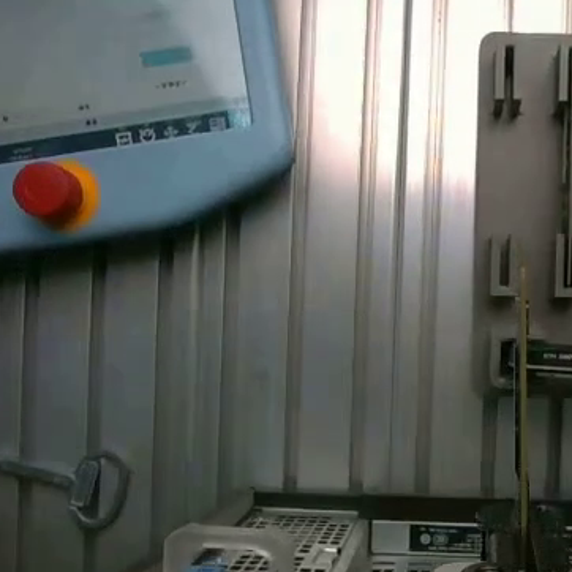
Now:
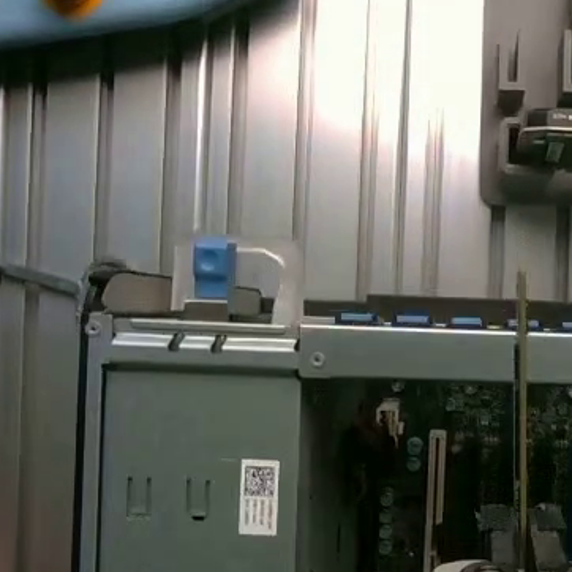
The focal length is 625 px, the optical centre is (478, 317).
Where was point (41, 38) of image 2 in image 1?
[35, 248]
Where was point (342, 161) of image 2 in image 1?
[335, 348]
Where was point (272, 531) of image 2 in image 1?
out of view
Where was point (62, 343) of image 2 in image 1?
[56, 534]
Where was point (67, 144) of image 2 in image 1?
[60, 335]
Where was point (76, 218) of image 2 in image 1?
[70, 410]
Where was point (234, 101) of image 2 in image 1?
[226, 292]
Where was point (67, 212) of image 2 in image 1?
[60, 403]
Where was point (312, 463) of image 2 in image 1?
out of view
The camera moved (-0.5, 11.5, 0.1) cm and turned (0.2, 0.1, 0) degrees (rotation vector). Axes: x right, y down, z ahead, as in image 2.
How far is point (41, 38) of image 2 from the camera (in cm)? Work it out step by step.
In image 1: (35, 248)
Lens distortion: too large to triangulate
Depth by eye ≈ 33.4 cm
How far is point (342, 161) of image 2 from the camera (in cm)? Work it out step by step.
In image 1: (335, 348)
Lens distortion: small
With the camera's turn undone = (335, 348) rotated by (-0.2, -0.1, 0) degrees = (334, 350)
Shift in y = 350 − 161 = 189 px
Pixels from centre = 350 − 317 = 33 px
Depth = (focal length × move down − pixels from centre × move ahead) ÷ shift = (625 × 11.5 − 33 × 0.1) ÷ 189 = (7187.5 − 3.3) ÷ 189 = 7184.2 ÷ 189 = 38.0 cm
